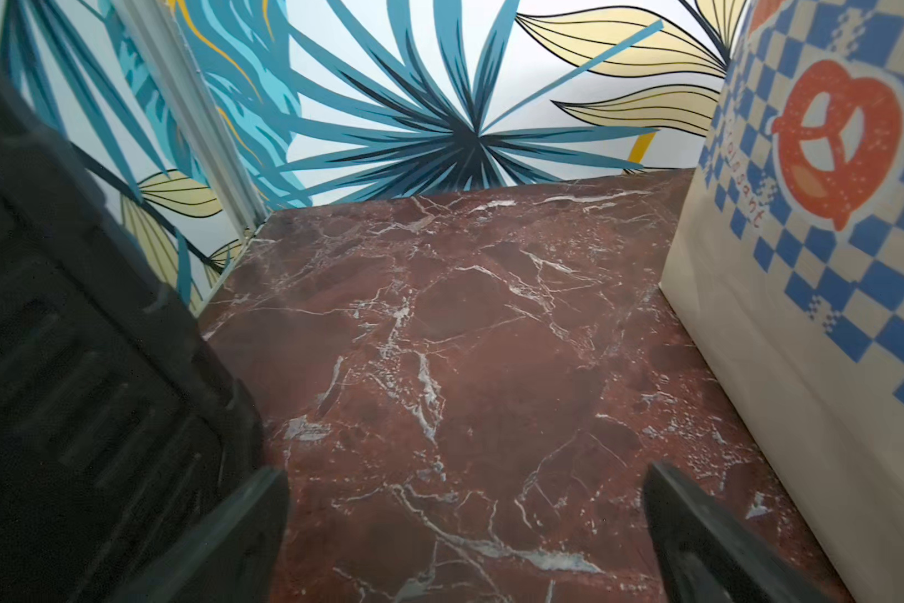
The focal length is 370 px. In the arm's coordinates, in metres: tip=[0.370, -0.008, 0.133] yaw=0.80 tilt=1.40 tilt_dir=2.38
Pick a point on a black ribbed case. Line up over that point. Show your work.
Black ribbed case: at (48, 340)
Where the gripper would land: below the image
Error right in the image ≈ -0.130 m
Error up in the image ≈ 0.034 m
Image right, in the arm's axes = (cos(yaw), sin(yaw)) = (cos(0.80), sin(0.80)) = (0.697, 0.717)
Image up, in the arm's axes = (-sin(yaw), cos(yaw)) = (-0.717, 0.697)
Move = error right × image right + error up × image up = -0.130 × (0.697, 0.717) + 0.034 × (-0.717, 0.697) = (-0.115, -0.070) m
New position = tip + move = (0.370, -0.008) + (-0.115, -0.070) = (0.255, -0.078) m
Length of the move = √((-0.115)² + (-0.070)²) = 0.135 m
Lined up to begin with (within 0.02 m)? 0.135 ≥ 0.02, so no
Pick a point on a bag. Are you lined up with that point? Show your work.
Bag: at (797, 340)
Where the gripper would land: below the image
Error right in the image ≈ 0.142 m
Error up in the image ≈ 0.065 m
Image right, in the arm's axes = (cos(yaw), sin(yaw)) = (cos(0.80), sin(0.80)) = (0.697, 0.717)
Image up, in the arm's axes = (-sin(yaw), cos(yaw)) = (-0.717, 0.697)
Move = error right × image right + error up × image up = 0.142 × (0.697, 0.717) + 0.065 × (-0.717, 0.697) = (0.052, 0.147) m
New position = tip + move = (0.370, -0.008) + (0.052, 0.147) = (0.422, 0.139) m
Length of the move = √(0.052² + 0.147²) = 0.156 m
Lined up (within 0.02 m)? 0.156 ≥ 0.02, so no
